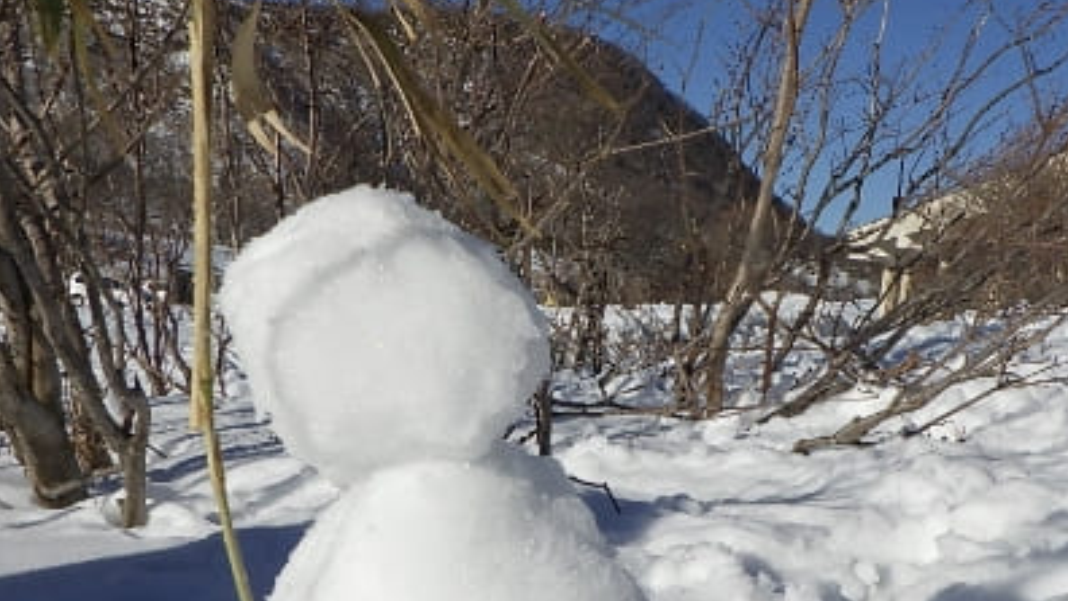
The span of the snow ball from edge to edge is 6 in.
